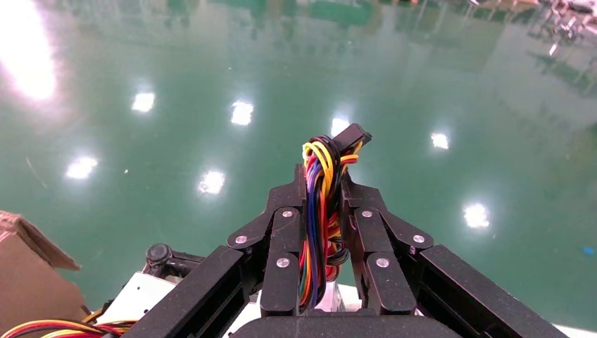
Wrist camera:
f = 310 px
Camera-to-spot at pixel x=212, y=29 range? ~315 cm.
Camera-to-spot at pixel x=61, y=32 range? ~266 cm.
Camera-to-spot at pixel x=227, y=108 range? ~215 cm.
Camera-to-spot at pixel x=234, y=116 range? ~209 cm.
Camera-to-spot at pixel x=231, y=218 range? ~147 cm.
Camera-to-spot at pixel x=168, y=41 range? ~281 cm.
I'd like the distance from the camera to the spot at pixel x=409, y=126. ~230 cm.
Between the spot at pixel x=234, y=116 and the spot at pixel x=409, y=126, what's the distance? ~128 cm.
